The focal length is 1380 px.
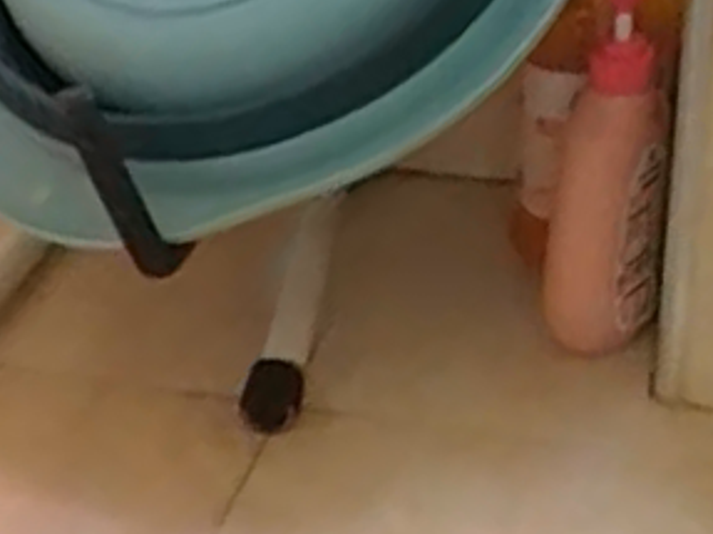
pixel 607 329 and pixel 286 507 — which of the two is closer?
pixel 286 507

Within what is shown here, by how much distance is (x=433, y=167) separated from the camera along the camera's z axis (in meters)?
0.993

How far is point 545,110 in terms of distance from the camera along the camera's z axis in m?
0.827

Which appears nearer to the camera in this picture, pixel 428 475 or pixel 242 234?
pixel 428 475

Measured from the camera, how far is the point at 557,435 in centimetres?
74.5

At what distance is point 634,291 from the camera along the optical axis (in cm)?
77.4

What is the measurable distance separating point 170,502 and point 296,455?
0.073 m

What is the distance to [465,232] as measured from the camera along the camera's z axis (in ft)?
3.091

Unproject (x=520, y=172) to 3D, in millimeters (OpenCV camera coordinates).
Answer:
(106, -61, 889)

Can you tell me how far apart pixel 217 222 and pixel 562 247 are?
237 millimetres

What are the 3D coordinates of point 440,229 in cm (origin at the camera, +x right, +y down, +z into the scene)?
(5.9, -2.6, 96.4)

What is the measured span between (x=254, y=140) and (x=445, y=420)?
0.629 feet

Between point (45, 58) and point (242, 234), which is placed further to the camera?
point (242, 234)

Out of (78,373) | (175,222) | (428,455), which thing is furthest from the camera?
(78,373)

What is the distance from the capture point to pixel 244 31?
0.729 metres

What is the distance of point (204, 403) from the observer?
77.3 cm

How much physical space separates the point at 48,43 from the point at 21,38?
2.1 cm

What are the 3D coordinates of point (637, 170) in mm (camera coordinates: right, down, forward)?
(153, -53, 745)

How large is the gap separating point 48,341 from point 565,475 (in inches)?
12.56

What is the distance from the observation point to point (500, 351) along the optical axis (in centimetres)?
82.2

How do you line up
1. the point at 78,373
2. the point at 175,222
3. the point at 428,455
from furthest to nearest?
1. the point at 78,373
2. the point at 428,455
3. the point at 175,222

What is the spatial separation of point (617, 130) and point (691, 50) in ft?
0.308

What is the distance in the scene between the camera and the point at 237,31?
73.0 centimetres
